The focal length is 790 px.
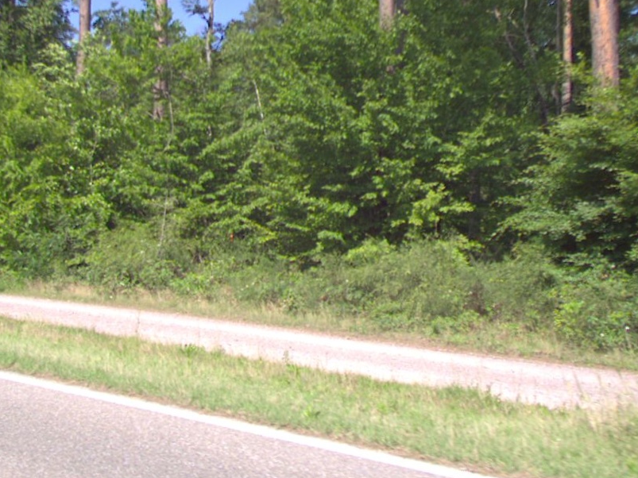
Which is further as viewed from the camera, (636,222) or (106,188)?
(106,188)

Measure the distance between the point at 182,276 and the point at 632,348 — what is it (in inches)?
414

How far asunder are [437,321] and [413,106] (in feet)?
22.1

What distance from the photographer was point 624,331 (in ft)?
38.3

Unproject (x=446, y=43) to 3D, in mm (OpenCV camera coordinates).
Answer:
(2943, -4498, 18948)

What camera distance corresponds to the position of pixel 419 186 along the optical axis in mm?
16998

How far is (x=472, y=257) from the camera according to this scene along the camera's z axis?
1385 cm

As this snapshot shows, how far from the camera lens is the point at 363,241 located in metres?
17.8

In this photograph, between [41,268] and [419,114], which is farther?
[41,268]

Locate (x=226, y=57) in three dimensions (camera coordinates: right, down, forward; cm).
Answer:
(-283, -536, 2367)

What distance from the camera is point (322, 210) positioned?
57.5 feet

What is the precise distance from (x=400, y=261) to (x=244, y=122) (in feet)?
38.0

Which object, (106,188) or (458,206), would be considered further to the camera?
(106,188)

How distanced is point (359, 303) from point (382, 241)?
89.2 inches

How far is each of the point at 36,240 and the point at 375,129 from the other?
8650mm

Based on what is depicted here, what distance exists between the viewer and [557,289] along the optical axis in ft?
45.1

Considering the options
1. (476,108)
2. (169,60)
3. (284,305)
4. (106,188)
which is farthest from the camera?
(106,188)

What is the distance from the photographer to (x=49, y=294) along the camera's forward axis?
17.5m

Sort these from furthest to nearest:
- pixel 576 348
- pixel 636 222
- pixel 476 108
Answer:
pixel 476 108 → pixel 636 222 → pixel 576 348

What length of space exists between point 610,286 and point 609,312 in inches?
24.2

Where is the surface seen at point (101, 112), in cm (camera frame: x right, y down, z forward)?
(-615, -348, 2173)

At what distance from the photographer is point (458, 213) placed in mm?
17388

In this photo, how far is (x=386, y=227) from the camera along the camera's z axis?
1756cm
